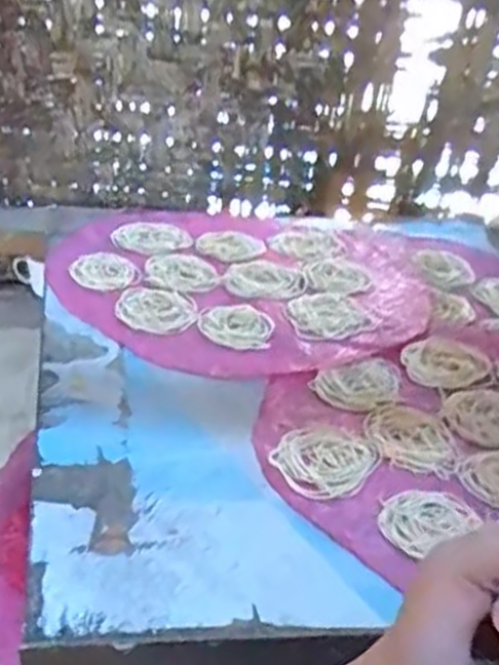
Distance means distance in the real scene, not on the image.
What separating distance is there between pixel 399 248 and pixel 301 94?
32.7cm

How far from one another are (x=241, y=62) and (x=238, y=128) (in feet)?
0.28

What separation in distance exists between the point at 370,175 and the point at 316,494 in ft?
2.36

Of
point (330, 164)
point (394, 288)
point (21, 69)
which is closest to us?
point (394, 288)

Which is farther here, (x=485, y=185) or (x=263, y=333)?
(x=485, y=185)

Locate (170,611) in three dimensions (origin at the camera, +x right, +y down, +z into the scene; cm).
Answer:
(-4.8, 17.2, 45.9)

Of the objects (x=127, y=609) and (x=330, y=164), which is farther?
(x=330, y=164)

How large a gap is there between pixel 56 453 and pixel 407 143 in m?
0.79

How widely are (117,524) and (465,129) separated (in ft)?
2.82

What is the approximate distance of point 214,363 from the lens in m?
0.69

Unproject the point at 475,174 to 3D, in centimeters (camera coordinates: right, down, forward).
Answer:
(31.8, -21.9, 120.0)

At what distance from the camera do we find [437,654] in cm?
28.7

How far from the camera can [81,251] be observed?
0.82 metres

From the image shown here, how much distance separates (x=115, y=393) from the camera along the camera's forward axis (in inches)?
24.90

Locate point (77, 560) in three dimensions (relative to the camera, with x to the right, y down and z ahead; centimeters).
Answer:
(-11.1, 14.8, 48.0)

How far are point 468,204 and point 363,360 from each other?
582mm

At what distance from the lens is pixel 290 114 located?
1.14m

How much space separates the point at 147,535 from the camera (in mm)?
509

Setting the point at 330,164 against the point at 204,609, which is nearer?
the point at 204,609

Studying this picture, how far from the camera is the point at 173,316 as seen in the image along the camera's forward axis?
2.425 feet

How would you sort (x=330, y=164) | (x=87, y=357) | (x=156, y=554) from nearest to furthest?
(x=156, y=554)
(x=87, y=357)
(x=330, y=164)

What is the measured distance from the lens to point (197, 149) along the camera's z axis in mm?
1139

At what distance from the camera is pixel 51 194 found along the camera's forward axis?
114.4 centimetres
